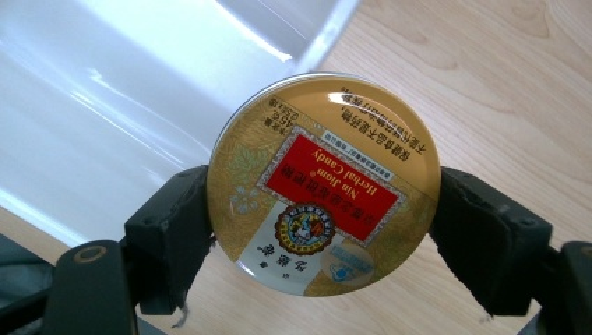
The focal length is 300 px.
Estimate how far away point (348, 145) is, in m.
0.074
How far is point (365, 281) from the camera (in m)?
0.086
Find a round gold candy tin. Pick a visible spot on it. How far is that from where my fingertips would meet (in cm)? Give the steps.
Where the fingertips would meet: at (319, 184), depth: about 11.2 cm
Round gold candy tin: at (323, 175), depth: about 7.6 cm
Forward = object depth - fingertip depth = 7.6 - 11.2 = -3.6 cm
Right of the fingertips: about -0.2 cm
Down from the fingertips: about -0.5 cm
Distance = sqrt(forward^2 + right^2 + down^2) = sqrt((-3.6)^2 + (-0.2)^2 + (-0.5)^2) = 3.6 cm
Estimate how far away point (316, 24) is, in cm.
24.1
